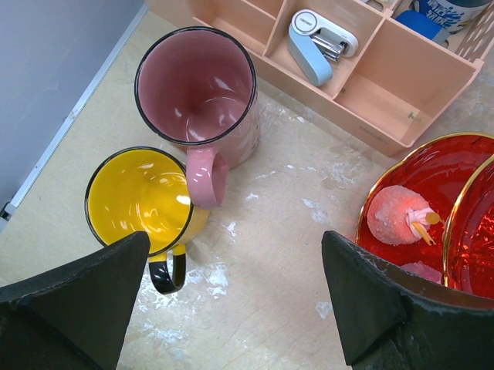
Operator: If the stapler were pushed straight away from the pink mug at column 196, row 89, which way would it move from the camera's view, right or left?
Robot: Right.
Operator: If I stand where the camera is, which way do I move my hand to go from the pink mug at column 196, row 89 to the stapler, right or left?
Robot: Right.
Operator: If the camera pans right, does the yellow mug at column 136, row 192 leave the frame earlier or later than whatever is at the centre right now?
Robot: Earlier.
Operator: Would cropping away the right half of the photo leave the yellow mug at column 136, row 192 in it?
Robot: Yes.
